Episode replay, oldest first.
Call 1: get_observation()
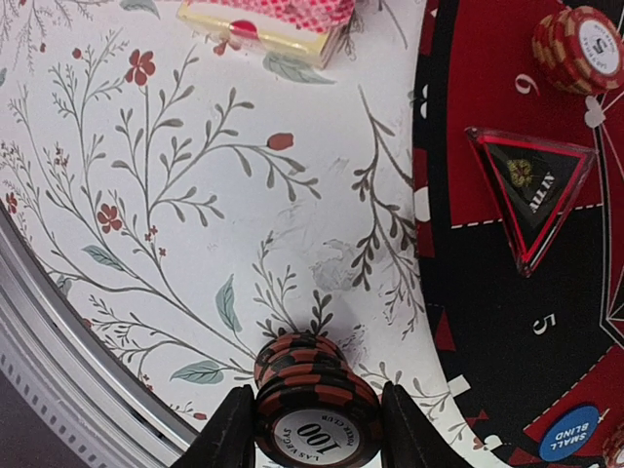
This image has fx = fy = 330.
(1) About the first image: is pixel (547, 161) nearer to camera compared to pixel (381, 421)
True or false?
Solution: false
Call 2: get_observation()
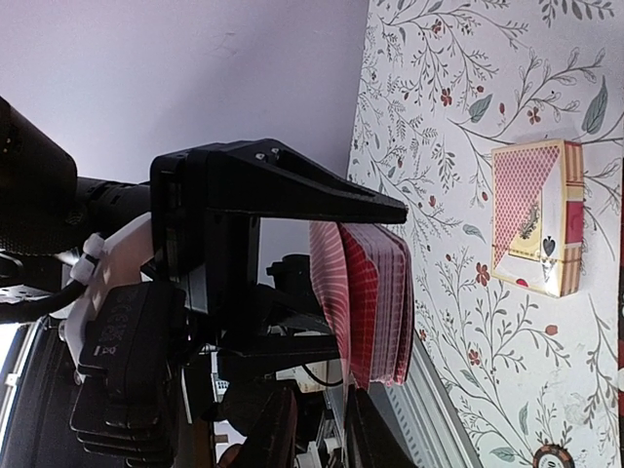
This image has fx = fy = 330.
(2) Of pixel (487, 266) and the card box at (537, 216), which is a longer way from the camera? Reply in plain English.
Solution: Pixel (487, 266) is further.
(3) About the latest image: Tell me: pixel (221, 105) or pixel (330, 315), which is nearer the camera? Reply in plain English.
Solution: That would be pixel (330, 315).
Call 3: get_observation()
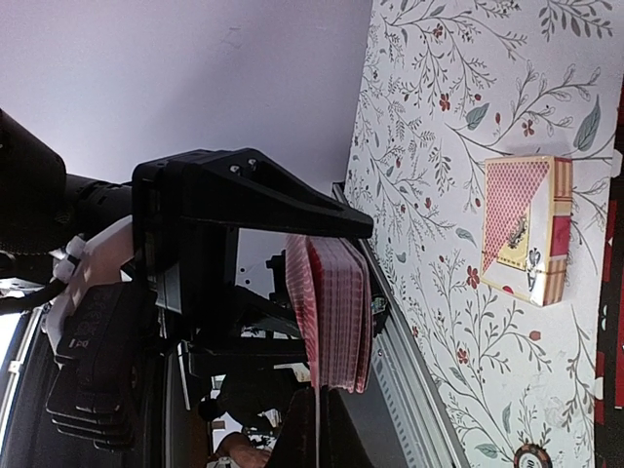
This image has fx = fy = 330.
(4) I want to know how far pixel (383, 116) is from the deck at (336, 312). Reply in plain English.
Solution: About 36.1 centimeters apart.
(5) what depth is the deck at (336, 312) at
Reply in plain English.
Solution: Roughly 11.5 centimeters.
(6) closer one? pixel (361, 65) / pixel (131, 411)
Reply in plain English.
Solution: Closer: pixel (131, 411)
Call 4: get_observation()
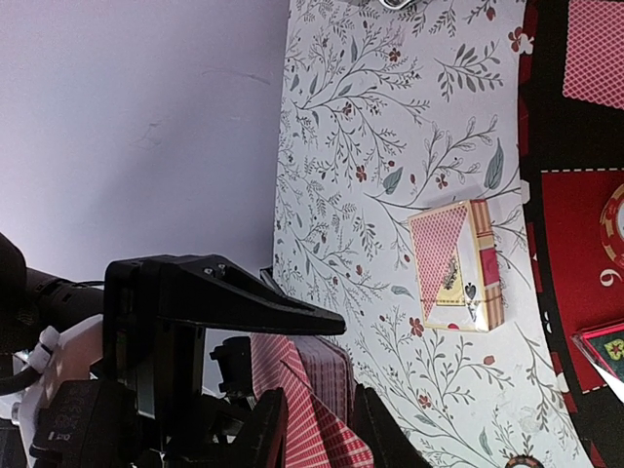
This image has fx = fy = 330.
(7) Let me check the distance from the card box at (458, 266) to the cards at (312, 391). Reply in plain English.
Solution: roughly 15.1 centimeters
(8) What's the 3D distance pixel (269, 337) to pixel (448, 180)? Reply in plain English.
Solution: My estimate is 17.8 centimeters.
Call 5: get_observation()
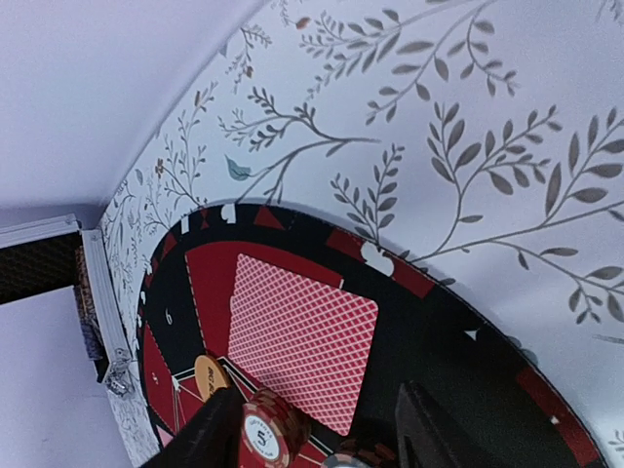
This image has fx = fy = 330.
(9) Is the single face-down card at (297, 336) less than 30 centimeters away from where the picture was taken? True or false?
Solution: true
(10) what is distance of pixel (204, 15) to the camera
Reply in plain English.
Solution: About 17.7 centimeters.
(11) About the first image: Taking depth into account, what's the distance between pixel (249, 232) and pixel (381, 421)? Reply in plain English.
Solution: Straight line: 9.5 centimeters.
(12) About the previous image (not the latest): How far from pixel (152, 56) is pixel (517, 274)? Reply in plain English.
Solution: Looks like 55.8 centimeters.
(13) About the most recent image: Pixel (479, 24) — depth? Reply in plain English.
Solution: About 8.6 centimeters from the camera.
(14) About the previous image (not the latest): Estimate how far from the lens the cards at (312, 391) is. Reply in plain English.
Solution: The cards at (312, 391) sits about 10.6 centimeters away.
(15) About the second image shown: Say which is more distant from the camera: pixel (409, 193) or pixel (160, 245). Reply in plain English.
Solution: That would be pixel (409, 193).
